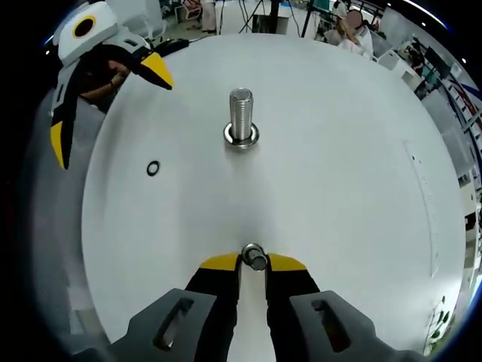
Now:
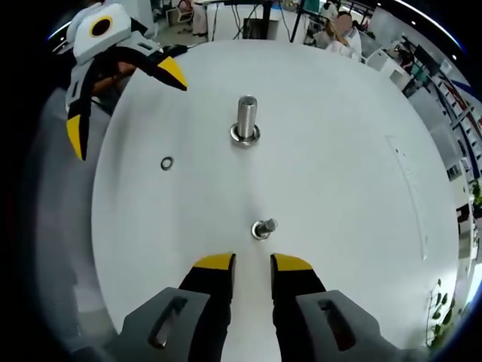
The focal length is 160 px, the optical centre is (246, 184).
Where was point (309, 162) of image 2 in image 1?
[317, 169]
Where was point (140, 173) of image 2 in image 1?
[128, 179]
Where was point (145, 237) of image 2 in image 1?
[132, 250]
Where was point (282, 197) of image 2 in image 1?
[283, 212]
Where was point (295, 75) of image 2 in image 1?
[302, 69]
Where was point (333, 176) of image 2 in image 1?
[344, 185]
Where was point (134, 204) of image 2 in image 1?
[121, 213]
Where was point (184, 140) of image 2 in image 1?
[174, 143]
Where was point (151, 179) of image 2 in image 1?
[138, 187]
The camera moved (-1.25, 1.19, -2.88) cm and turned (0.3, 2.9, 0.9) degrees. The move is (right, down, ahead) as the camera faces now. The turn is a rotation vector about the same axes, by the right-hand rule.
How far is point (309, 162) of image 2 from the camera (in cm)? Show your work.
Match in image 1: (317, 169)
Lens distortion: too large to triangulate
Depth by eye ≈ 20.0 cm
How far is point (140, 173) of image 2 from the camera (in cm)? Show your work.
Match in image 1: (128, 179)
Lens distortion: too large to triangulate
Depth by eye ≈ 17.9 cm
